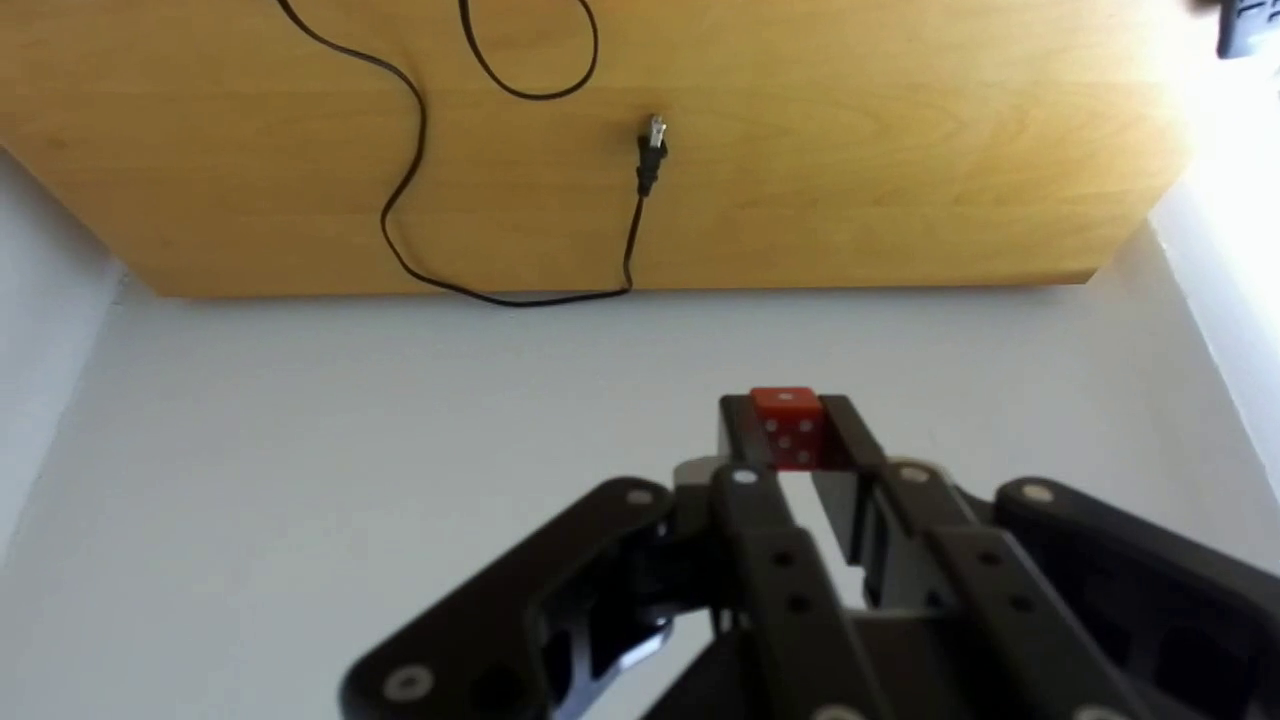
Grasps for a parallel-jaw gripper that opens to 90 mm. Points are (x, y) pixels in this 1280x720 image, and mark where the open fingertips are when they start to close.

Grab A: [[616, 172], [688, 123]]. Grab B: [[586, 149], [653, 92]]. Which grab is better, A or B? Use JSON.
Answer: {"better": "A", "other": "misses"}

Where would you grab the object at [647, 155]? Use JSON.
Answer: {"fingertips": [[622, 141], [674, 155]]}

